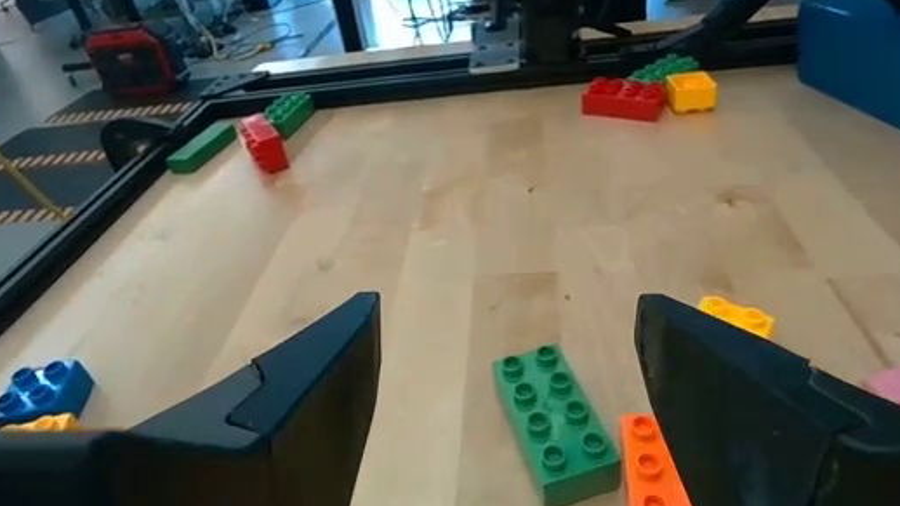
Question: Estimate the width of the green block at (x=567, y=447): is it below 2.2 cm?
Answer: No.

Question: If the robot picked up the small yellow block at (x=690, y=86) and carried it over to the green block at (x=567, y=447), would it move up or down in the image?
Answer: Down.

Question: To bring the green block at (x=567, y=447) to the blue block at (x=49, y=390), is the motion to the right or to the left in the image?
Answer: Left.

Question: If the robot picked up the small yellow block at (x=690, y=86), would it need to carry it left or right to reach the blue block at (x=49, y=390)?
Answer: Left.

Question: If the robot picked up the small yellow block at (x=690, y=86) and carried it over to the blue block at (x=49, y=390), would it move up or down in the image?
Answer: Down.

Question: camera-relative depth of the blue block at (x=49, y=390) versus the small yellow block at (x=690, y=86): closer or farther?
Answer: Closer.

Question: To reach the green block at (x=567, y=447), which is stationary, would the small yellow block at (x=690, y=86) move closer to the camera or farther from the camera?
Answer: Closer.

